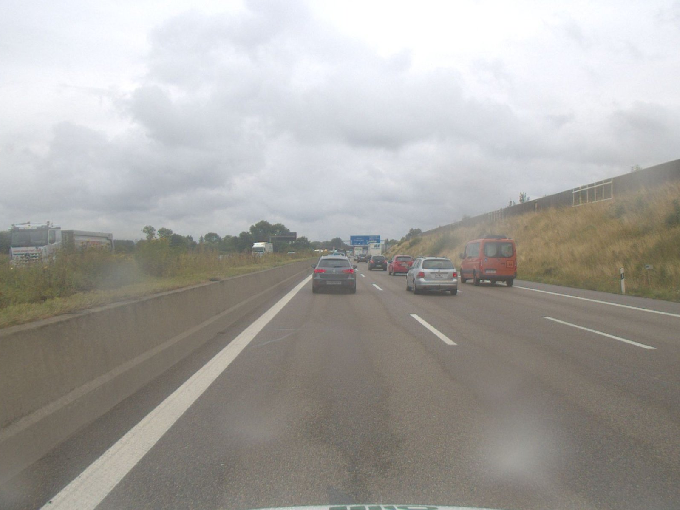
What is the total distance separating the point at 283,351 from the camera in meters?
11.0

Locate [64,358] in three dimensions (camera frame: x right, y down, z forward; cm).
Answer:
(-230, 83, 575)

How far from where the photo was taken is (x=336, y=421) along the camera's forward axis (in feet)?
20.8

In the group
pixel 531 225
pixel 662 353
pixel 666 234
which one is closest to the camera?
pixel 662 353

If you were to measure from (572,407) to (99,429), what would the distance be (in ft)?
15.3

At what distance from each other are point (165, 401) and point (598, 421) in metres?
4.32

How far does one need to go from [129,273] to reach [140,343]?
5592 mm

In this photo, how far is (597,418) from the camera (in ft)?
21.9

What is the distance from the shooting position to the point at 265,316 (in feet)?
55.3

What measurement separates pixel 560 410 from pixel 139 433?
4.03 metres

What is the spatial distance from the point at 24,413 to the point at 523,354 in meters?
7.84

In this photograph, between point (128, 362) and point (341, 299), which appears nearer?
point (128, 362)

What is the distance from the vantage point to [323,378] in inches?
337

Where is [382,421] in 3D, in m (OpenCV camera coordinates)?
(0.40, 1.48, 6.39)

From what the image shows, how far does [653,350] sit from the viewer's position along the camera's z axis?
37.2 feet

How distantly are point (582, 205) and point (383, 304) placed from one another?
168 ft

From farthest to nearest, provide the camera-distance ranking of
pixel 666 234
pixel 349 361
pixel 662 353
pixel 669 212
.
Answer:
pixel 669 212 > pixel 666 234 > pixel 662 353 > pixel 349 361

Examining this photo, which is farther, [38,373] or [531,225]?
[531,225]

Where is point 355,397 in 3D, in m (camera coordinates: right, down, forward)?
(0.17, 1.48, 7.49)

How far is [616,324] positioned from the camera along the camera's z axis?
15912mm

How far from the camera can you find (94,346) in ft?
21.3

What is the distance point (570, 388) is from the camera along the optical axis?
8.17 metres

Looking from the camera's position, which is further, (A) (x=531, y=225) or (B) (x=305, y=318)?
(A) (x=531, y=225)
